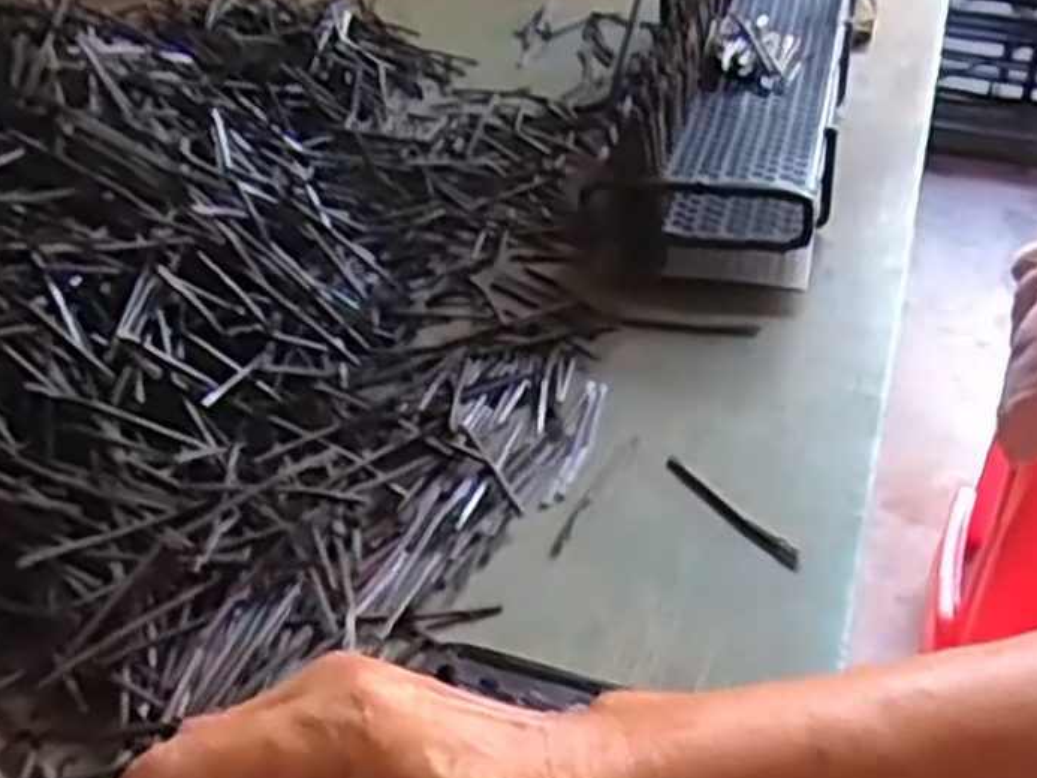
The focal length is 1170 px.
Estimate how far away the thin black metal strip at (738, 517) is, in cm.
59.1
